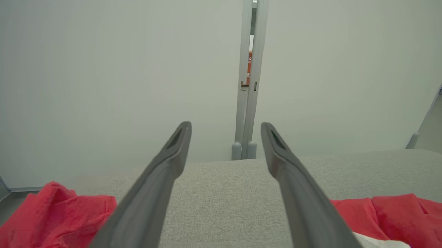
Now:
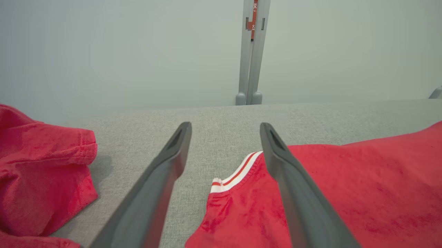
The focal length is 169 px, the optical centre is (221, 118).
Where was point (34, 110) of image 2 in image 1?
[35, 157]
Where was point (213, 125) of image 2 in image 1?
[216, 184]
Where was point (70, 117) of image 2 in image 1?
[70, 165]
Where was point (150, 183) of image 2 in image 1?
on the gripper
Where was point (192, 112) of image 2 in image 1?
[196, 169]
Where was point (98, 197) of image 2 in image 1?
out of view
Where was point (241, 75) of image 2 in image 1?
[237, 127]
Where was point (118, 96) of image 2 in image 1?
[121, 146]
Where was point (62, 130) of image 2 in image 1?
[93, 199]
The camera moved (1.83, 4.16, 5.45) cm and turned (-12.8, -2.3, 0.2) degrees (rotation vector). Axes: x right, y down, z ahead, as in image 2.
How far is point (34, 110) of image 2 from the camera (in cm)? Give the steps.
Same point in image 1: (35, 157)
Lens distortion: too large to triangulate
Estimated depth ≈ 61.5 cm
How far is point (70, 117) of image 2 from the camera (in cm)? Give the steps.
Same point in image 1: (70, 165)
Lens distortion: too large to triangulate
Estimated depth ≈ 64.7 cm
